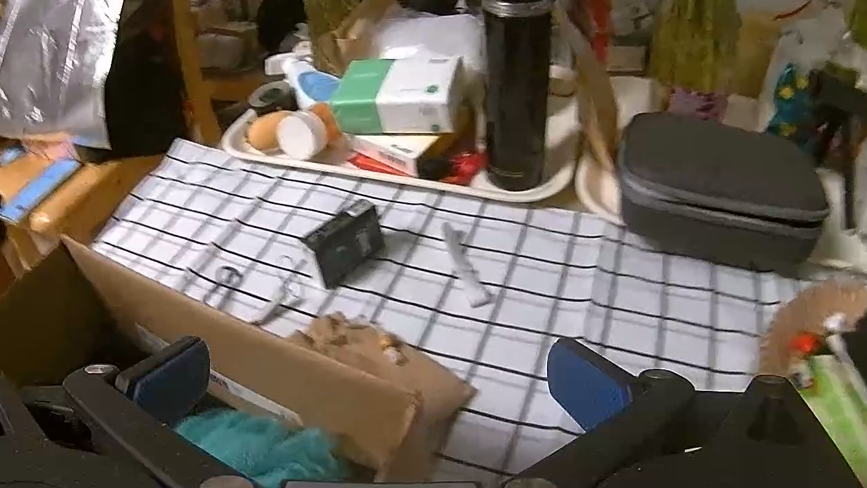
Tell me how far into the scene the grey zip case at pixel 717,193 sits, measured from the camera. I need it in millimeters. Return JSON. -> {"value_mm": 363}
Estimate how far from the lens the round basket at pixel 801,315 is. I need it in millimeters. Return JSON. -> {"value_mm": 323}
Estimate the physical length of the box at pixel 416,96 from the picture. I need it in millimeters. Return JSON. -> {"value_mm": 140}
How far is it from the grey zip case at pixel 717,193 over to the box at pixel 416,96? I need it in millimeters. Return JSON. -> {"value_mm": 304}
